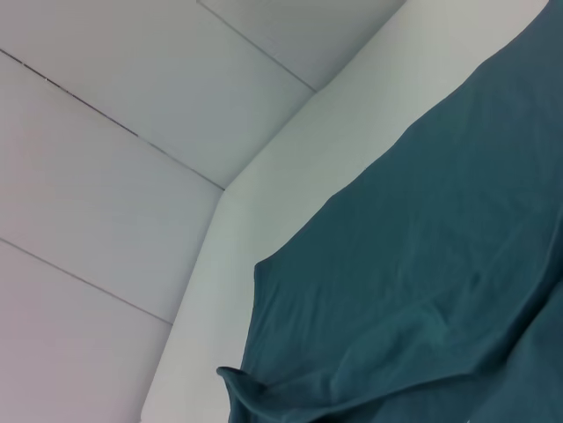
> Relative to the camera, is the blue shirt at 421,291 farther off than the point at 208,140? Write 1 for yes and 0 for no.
0
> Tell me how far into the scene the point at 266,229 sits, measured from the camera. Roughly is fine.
Roughly 35 in.
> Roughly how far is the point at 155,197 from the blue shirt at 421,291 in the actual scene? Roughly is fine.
Roughly 34 in.
